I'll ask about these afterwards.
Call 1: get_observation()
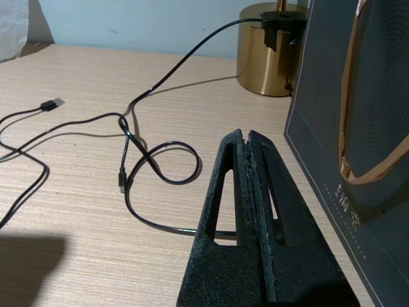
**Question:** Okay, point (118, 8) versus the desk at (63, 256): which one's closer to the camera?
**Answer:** the desk at (63, 256)

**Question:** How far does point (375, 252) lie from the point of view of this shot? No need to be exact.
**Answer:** approximately 300mm

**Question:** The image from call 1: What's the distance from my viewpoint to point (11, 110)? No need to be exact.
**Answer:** approximately 515mm

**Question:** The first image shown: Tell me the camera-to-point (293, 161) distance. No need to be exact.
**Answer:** approximately 443mm

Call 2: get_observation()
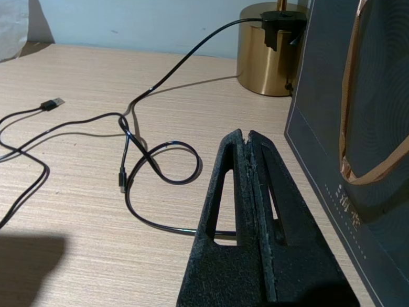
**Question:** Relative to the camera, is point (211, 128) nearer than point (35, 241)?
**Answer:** no

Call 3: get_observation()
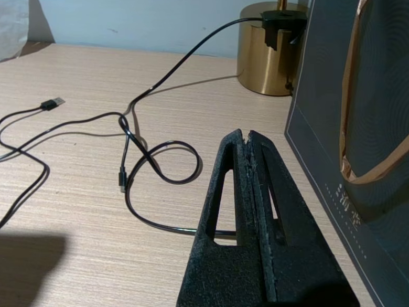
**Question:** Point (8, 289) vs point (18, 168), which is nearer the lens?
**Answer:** point (8, 289)

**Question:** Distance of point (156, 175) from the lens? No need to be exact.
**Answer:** approximately 416mm

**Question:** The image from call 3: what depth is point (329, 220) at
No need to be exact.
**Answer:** approximately 382mm

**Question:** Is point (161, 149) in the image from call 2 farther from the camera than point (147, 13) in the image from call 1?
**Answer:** no

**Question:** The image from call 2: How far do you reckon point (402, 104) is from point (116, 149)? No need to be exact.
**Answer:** approximately 337mm

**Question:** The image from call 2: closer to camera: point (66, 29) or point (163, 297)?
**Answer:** point (163, 297)

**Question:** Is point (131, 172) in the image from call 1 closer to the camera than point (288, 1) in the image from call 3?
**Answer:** yes

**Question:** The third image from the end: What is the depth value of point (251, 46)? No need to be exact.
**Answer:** approximately 529mm

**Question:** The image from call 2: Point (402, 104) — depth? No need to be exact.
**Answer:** approximately 239mm

